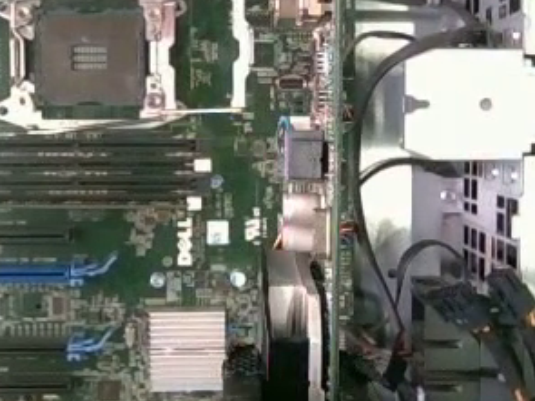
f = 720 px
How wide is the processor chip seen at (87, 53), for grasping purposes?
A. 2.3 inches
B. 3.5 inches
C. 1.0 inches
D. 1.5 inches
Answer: A.
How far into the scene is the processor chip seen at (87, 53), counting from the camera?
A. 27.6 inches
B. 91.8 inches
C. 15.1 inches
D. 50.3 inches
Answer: C.
